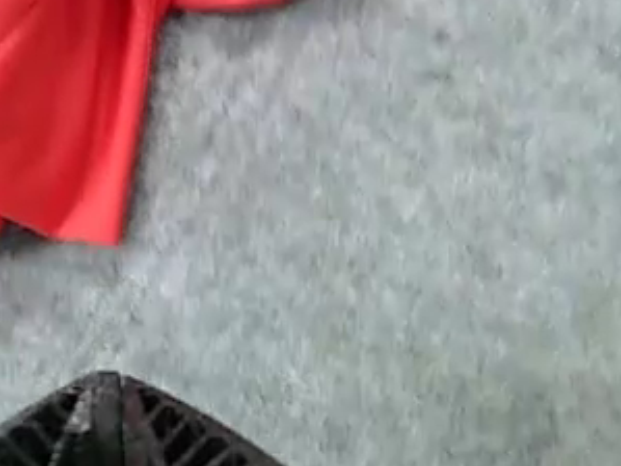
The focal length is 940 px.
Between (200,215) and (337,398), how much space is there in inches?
2.70

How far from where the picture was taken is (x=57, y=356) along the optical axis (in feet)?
0.912

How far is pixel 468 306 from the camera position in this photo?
0.292 meters

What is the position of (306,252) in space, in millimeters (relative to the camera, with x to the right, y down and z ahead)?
(-1, 6, 291)

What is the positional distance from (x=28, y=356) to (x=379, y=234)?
113 millimetres

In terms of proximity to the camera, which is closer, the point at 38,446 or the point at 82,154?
the point at 38,446

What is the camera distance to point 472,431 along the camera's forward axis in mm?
285

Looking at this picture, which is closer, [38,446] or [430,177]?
[38,446]

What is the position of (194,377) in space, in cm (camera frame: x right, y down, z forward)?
(-3.4, 4.3, 28.0)

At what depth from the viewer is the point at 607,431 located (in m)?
0.288

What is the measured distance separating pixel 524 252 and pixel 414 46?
0.072 m

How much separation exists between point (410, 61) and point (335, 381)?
10.3 cm

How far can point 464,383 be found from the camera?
0.287 meters

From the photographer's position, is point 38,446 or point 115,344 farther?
point 115,344

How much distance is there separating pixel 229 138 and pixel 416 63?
6.3 centimetres

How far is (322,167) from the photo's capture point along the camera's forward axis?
11.69 inches

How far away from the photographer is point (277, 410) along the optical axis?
11.05 inches

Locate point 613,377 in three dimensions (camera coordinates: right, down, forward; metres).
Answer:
(0.086, 0.042, 0.292)

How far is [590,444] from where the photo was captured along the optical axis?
28.7 cm

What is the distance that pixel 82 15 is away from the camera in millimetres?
268

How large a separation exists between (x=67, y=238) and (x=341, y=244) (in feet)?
0.277
